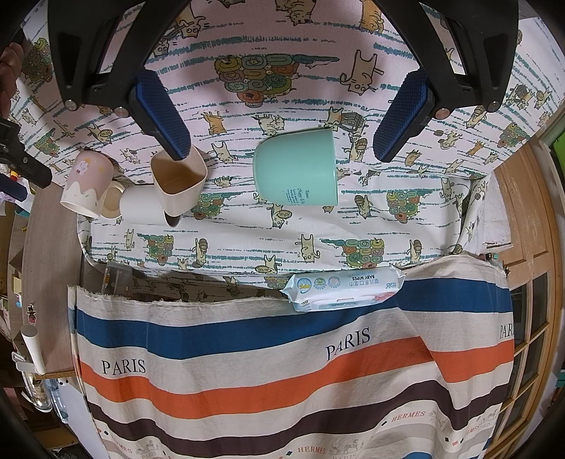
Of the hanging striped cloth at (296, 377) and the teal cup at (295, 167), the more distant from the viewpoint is the hanging striped cloth.
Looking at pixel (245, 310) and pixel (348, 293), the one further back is pixel (245, 310).
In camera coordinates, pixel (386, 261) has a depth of 346 mm.
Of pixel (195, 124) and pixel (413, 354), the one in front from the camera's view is pixel (195, 124).
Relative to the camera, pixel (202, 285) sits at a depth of 504 mm.
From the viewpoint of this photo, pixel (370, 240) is 355 mm away.
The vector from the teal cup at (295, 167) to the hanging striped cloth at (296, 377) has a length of 384 mm.
